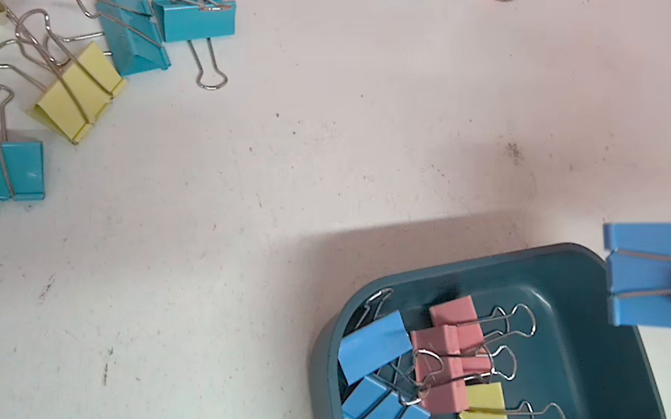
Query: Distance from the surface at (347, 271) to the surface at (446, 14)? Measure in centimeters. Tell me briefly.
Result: approx 26.1 centimetres
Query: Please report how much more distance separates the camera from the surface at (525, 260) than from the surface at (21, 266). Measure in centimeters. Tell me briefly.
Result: Something like 6.2 centimetres.
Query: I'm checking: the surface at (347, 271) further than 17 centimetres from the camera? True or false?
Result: True.
